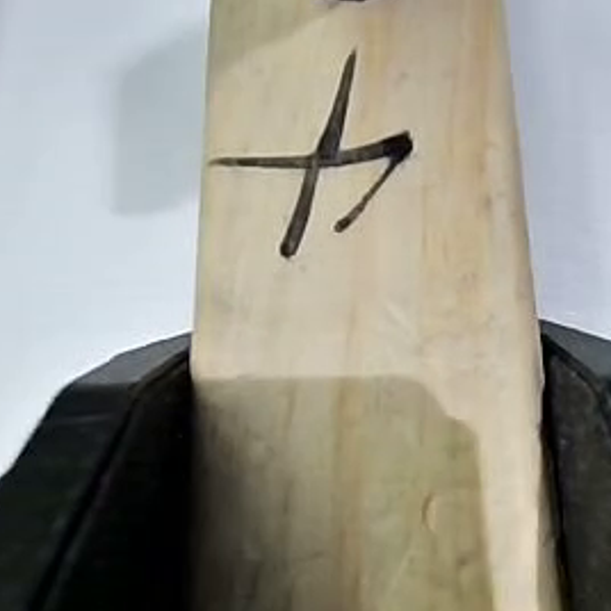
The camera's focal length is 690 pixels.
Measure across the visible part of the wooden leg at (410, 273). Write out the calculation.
Physical size ≈ 4.2 cm
Edges: (199, 273), (527, 273)
Size in pixels = 527 − 199 = 328 px
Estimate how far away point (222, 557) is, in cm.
7.9
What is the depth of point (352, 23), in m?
0.097
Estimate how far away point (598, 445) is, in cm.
6.9
